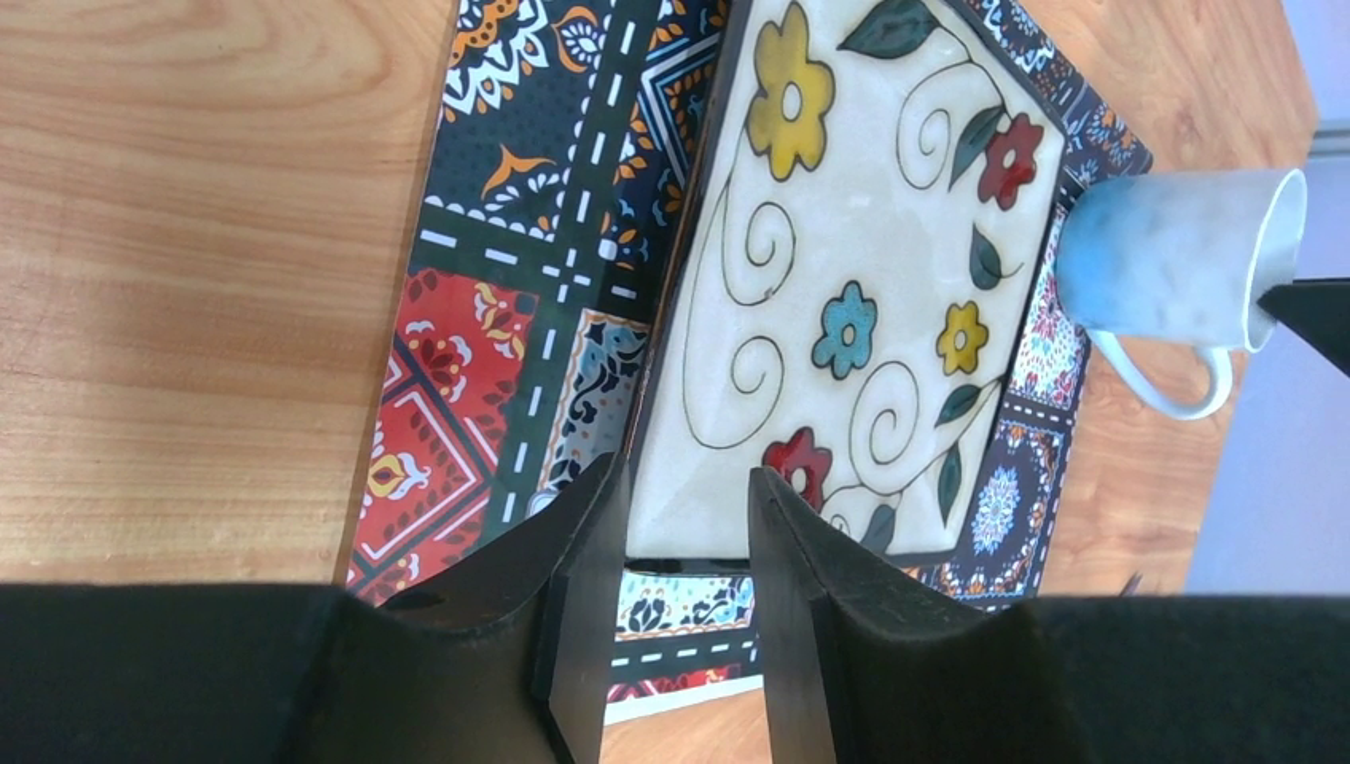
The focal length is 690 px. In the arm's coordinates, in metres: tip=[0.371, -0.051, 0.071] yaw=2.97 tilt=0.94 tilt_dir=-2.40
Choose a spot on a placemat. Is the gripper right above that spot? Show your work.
Placemat: at (573, 102)
Where the gripper would land: (553, 424)
Offset right in the image ~ 0.004 m
Offset up in the image ~ 0.086 m
Image right, in the arm's axes = (cos(yaw), sin(yaw)) = (cos(2.97), sin(2.97)) = (-0.985, 0.171)
Image up, in the arm's axes = (-sin(yaw), cos(yaw)) = (-0.171, -0.985)
Move = offset right * image right + offset up * image up = 0.004 * (-0.985, 0.171) + 0.086 * (-0.171, -0.985) = (-0.019, -0.084) m
Target = tip + move = (0.371, -0.051) + (-0.019, -0.084) = (0.352, -0.135) m
Distance to move = sqrt((-0.019)**2 + (-0.084)**2) = 0.086 m
Lined up (within 0.02 m)? 0.086 >= 0.02, so no
